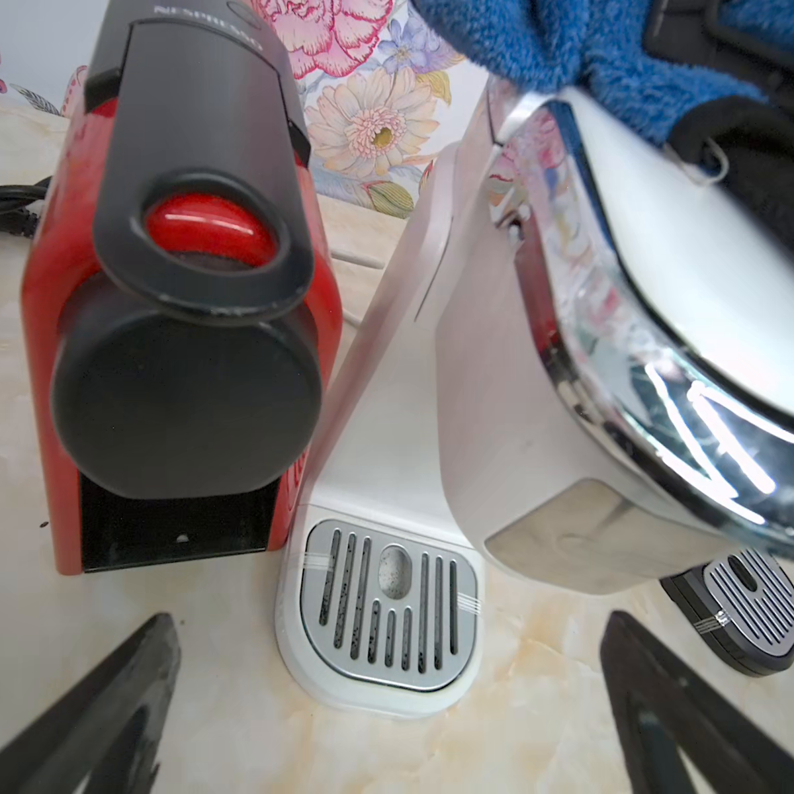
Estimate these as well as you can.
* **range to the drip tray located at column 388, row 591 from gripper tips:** 6 inches
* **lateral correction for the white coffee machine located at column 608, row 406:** Right
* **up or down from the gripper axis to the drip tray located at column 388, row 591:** Down
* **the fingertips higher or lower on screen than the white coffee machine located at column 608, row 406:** Lower
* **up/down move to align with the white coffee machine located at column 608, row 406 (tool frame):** Up by 2 inches
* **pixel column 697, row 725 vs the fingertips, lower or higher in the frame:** Lower
